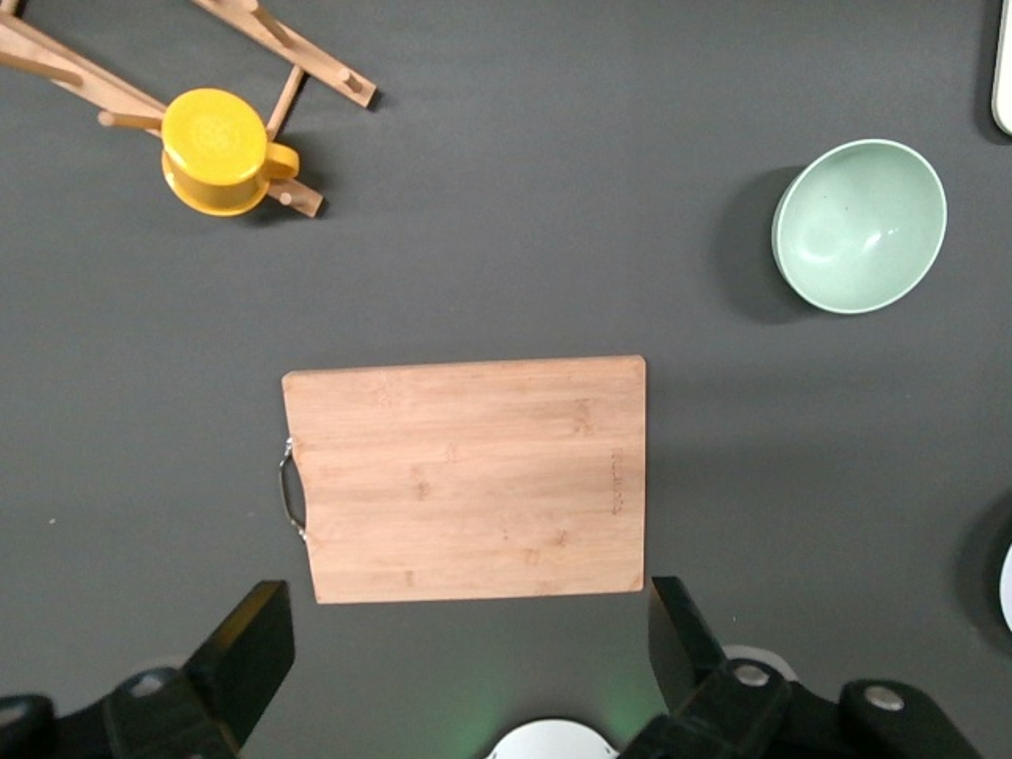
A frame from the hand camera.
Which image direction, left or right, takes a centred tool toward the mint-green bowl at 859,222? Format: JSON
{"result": "right"}
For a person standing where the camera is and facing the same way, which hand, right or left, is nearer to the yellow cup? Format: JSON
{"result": "left"}
